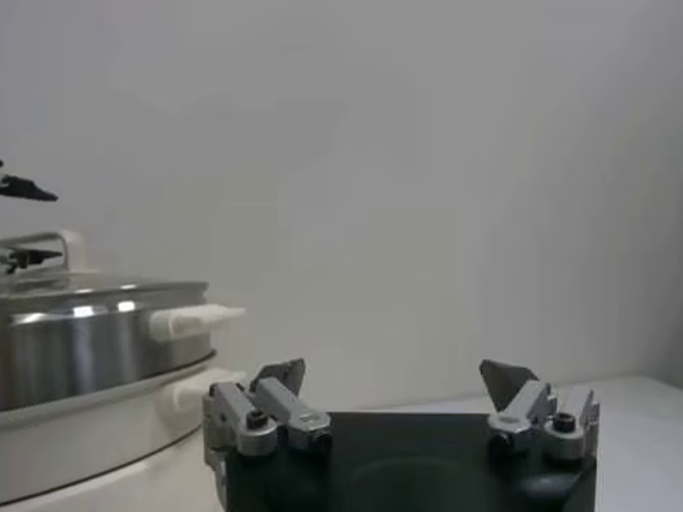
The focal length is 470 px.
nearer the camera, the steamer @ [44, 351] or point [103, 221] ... The steamer @ [44, 351].
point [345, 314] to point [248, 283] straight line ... 0.156 meters.
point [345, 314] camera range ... 0.715 meters.
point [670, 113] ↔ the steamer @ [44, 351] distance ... 0.882 meters.
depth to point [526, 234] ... 0.717 meters.
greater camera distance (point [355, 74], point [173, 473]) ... Point [355, 74].
